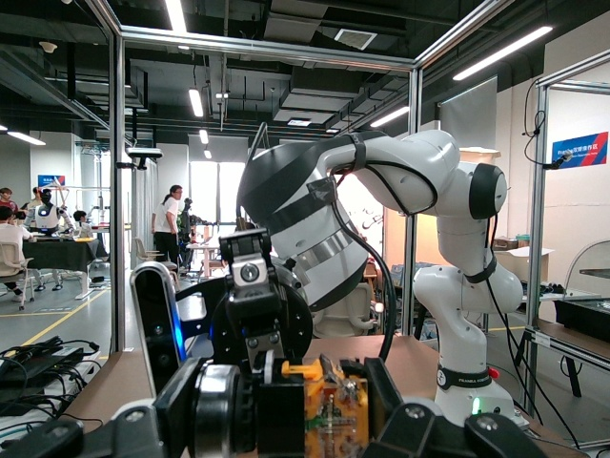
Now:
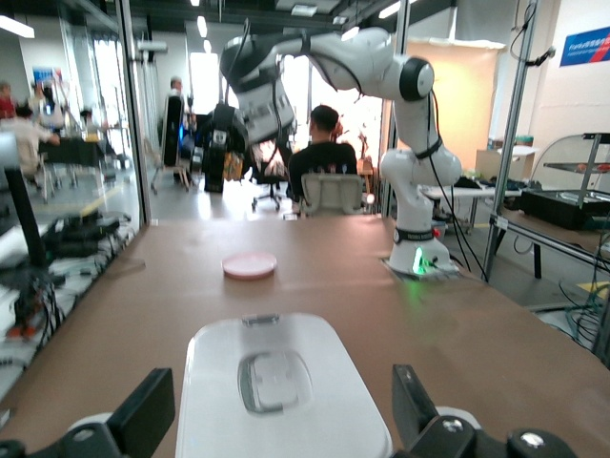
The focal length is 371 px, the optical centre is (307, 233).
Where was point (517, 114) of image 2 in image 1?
[540, 214]
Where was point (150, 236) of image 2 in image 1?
[119, 370]
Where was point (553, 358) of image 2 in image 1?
out of view
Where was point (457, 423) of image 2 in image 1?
on the gripper
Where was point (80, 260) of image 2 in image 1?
[11, 422]
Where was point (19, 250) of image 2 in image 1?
out of view
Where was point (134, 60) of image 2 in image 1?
[126, 165]
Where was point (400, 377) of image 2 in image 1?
on the gripper
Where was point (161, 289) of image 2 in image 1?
out of view
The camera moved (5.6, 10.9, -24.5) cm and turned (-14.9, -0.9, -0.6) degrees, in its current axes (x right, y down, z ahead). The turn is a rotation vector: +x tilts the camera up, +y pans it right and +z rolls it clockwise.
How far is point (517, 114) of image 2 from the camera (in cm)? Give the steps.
Same point in image 1: (540, 214)
Lens distortion: small
With the camera's turn undone = (540, 214) rotated by (14.9, 0.9, 0.6) degrees = (561, 116)
Parallax in x = 561 − 517 = 44 px
Pixels from centre = 561 − 307 = 254 px
Depth = (focal length × move right − pixels from centre × move ahead) / parallax = (371 × 5.6 − 254 × (-24.5)) / 44 = (2077.6 − (-6223)) / 44 = 8300.6 / 44 = 188.7 cm
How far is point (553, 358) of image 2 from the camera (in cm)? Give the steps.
Same point in image 1: out of view, so can't triangulate
Estimated depth ≈ 80.8 cm
